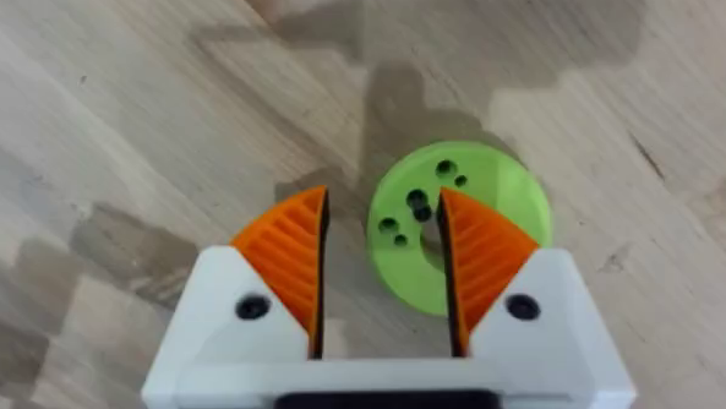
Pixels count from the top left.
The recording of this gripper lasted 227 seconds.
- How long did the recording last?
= The recording lasted 227 seconds.
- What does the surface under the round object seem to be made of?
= Wood
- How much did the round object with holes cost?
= The photo can't show what it cost.
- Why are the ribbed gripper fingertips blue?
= They're orange, not blue.
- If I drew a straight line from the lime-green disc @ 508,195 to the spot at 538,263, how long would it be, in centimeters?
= 5.2
